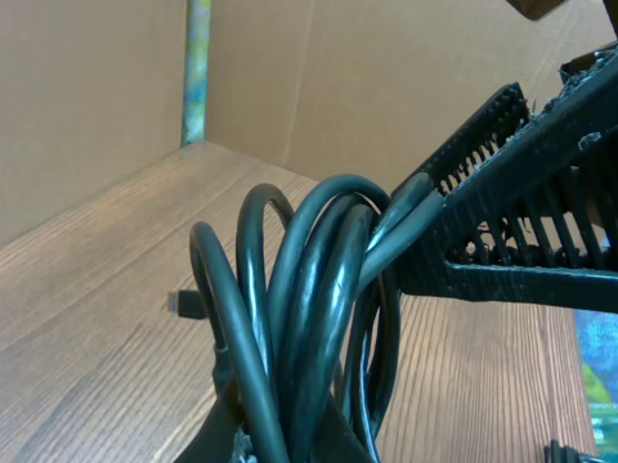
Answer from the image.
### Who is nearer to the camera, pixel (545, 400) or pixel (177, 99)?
Pixel (545, 400)

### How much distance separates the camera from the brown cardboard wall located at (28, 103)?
533 millimetres

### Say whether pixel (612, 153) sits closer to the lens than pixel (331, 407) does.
No

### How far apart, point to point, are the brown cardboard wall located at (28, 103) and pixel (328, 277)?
613 millimetres

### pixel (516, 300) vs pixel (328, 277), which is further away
Pixel (516, 300)

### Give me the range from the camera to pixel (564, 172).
101 millimetres

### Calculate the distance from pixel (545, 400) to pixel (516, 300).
529 millimetres

